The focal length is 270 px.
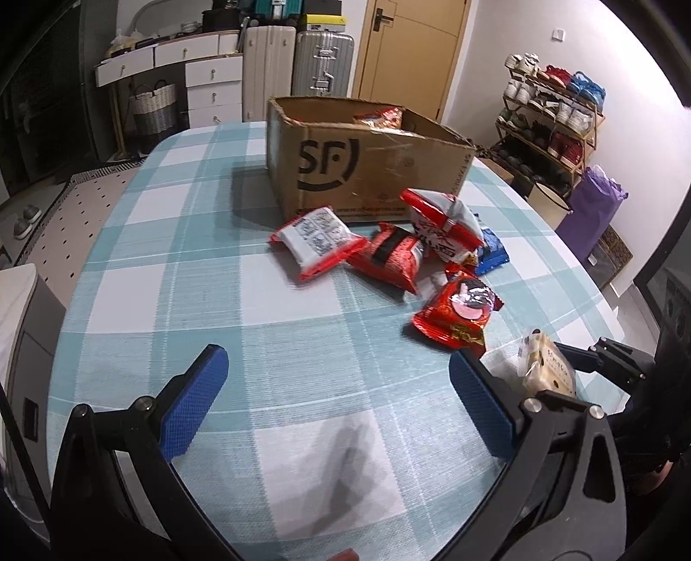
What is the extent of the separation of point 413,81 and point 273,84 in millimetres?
1787

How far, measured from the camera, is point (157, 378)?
0.633 feet

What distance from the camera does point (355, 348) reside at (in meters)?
0.248

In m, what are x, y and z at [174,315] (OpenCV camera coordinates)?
(-0.174, 0.040, 0.241)

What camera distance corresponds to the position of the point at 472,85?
2256 millimetres

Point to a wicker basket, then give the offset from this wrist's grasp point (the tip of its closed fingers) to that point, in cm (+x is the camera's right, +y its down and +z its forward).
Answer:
(153,109), offset (-140.8, -130.0, 120.0)

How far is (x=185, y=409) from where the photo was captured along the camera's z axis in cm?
6.9

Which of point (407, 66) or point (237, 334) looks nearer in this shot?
point (237, 334)

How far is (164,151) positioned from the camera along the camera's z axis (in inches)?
19.18

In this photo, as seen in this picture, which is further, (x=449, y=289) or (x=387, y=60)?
(x=387, y=60)

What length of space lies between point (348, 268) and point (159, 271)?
0.769ft

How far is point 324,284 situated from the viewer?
29.4 centimetres

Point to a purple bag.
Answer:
[590, 211]

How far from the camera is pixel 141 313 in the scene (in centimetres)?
23.2

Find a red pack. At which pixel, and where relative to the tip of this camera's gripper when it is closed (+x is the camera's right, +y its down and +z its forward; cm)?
[381, 119], offset (7.0, -29.9, 25.4)

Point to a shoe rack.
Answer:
(548, 121)

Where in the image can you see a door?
(415,47)

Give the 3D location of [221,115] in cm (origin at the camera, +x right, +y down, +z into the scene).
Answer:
(-90.6, -124.8, 162.1)

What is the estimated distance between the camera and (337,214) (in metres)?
0.339

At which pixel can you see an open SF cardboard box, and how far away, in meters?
(366, 168), 0.300 meters

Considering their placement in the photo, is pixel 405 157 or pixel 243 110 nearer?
pixel 405 157

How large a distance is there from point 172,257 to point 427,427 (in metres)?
0.340

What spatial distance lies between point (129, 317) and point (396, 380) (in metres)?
0.290
